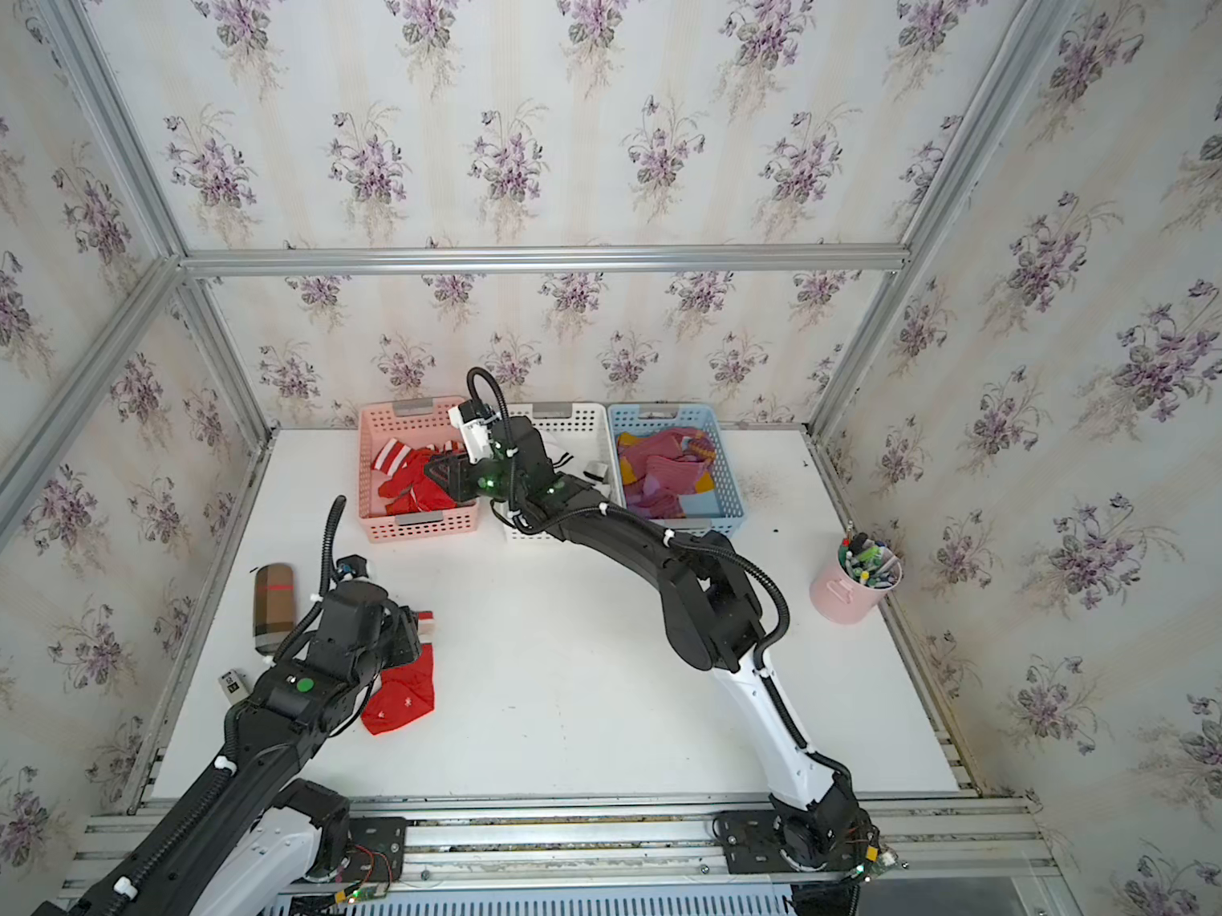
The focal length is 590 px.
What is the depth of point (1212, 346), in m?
0.582
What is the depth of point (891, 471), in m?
1.054
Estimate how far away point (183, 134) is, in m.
0.823
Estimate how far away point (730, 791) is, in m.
0.795
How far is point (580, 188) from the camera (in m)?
0.915
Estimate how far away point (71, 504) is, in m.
0.753
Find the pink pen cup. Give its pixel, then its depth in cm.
(848, 589), 87.7 cm
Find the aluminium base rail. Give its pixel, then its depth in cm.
(523, 838), 75.6 cm
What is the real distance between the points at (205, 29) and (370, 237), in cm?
31.5
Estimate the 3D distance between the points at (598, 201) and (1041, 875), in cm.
109.5
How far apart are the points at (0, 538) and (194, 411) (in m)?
0.468
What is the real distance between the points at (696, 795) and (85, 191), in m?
1.146
